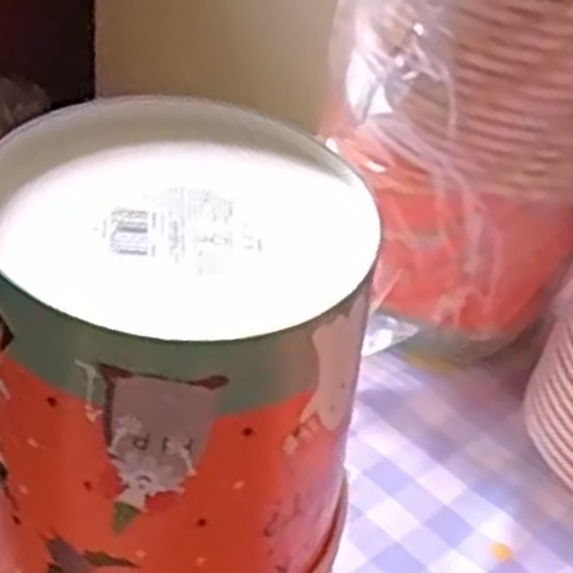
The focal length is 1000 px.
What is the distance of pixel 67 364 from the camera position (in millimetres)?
290

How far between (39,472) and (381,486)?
10.82 inches

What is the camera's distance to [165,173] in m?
0.356

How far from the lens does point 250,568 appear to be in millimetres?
341

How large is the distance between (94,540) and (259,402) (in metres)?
0.076

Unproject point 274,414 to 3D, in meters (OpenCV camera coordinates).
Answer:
(-0.004, 0.039, 0.306)

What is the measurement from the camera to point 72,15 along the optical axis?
1.123m

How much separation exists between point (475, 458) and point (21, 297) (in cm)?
35.9

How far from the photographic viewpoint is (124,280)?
12.02 inches

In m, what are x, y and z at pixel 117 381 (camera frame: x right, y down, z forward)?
(-0.049, 0.027, 0.285)

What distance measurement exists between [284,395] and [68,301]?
2.79 inches

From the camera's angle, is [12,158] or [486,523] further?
[486,523]

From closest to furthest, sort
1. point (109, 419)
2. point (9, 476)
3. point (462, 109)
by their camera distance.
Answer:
point (109, 419), point (9, 476), point (462, 109)

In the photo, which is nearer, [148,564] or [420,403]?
[148,564]

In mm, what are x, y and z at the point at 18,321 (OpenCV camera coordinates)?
(-80, 10, 292)

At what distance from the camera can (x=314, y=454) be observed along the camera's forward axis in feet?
1.091

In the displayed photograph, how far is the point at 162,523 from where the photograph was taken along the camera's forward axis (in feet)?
1.035

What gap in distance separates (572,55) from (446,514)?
0.769ft

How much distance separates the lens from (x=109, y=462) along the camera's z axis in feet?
0.985

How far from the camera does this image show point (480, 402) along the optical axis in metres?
0.621

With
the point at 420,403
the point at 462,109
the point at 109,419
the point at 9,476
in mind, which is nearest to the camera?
the point at 109,419

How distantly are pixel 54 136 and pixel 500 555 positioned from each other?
0.321 metres

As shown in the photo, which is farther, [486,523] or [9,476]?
[486,523]
